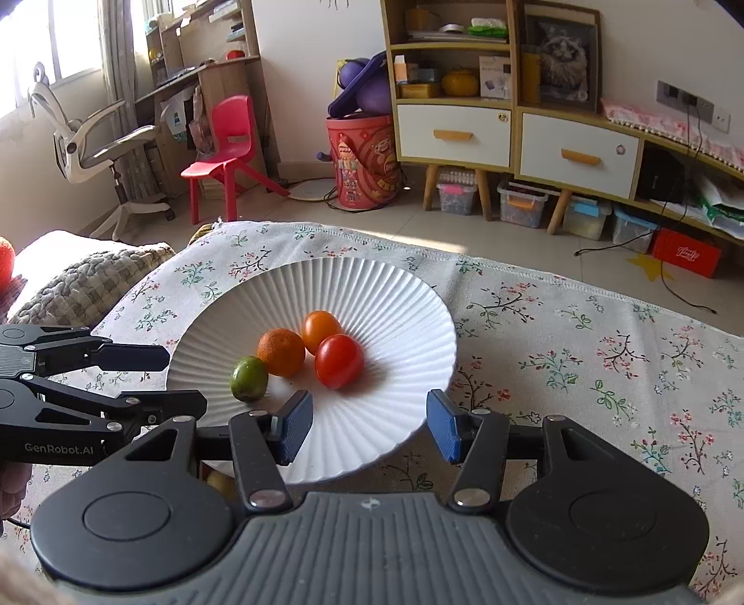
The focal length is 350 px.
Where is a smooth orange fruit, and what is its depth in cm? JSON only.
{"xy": [321, 324], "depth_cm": 25.8}
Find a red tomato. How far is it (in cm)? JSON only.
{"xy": [339, 360], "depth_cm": 22.8}
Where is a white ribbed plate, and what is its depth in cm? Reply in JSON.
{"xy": [399, 298], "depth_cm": 27.2}
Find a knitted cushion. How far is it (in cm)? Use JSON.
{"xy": [88, 284], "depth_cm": 36.3}
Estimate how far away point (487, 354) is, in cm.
26.2
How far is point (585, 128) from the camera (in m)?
0.716
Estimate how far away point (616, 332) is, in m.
0.264
